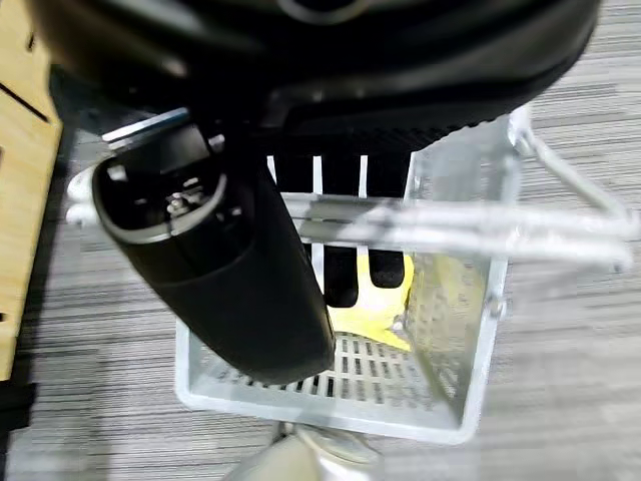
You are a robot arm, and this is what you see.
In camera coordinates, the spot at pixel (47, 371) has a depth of 0.653 meters.
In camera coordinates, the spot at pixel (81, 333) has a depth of 0.672 meters.
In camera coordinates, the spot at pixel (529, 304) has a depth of 0.597 meters.
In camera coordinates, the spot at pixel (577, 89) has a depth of 0.719 meters.
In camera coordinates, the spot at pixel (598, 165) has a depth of 0.657 meters.
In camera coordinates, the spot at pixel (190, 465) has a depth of 0.580 meters.
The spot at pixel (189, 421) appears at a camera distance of 0.603 meters.
